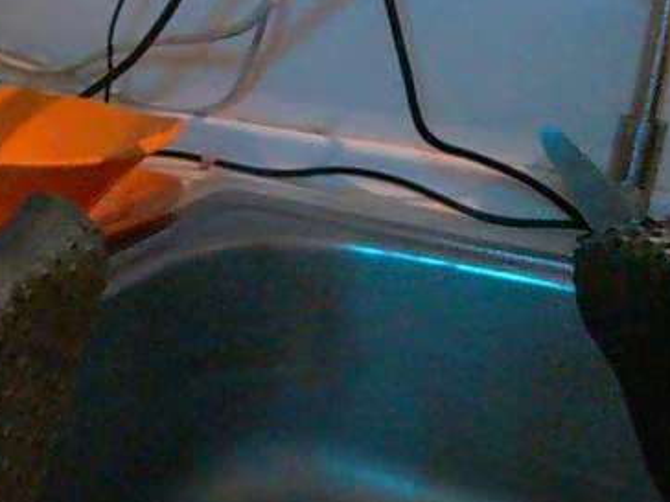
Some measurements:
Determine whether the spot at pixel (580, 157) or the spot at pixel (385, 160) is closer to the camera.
The spot at pixel (580, 157).
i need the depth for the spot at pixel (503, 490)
451 mm.
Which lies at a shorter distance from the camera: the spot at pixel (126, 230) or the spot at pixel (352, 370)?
The spot at pixel (126, 230).
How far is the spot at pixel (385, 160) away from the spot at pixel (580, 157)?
146 mm.
